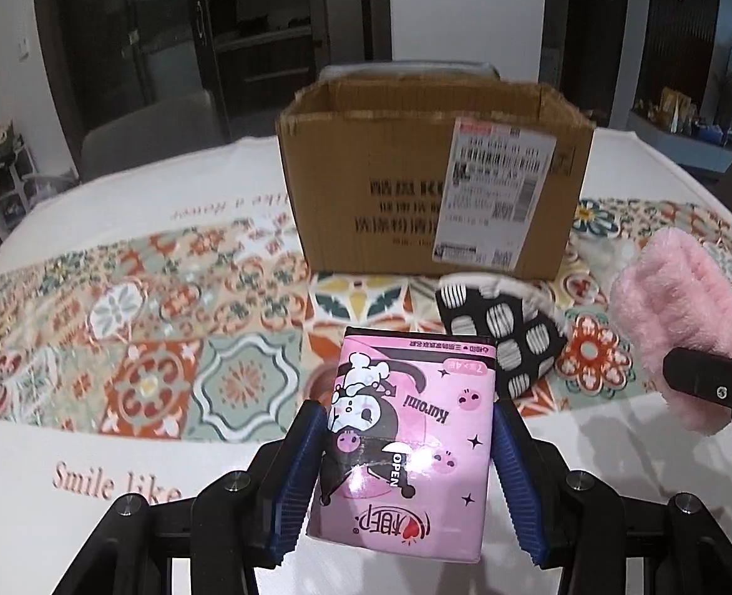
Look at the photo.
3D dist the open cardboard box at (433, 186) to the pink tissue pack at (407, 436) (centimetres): 20.9
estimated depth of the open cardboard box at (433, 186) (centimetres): 26.9
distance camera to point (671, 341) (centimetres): 12.1
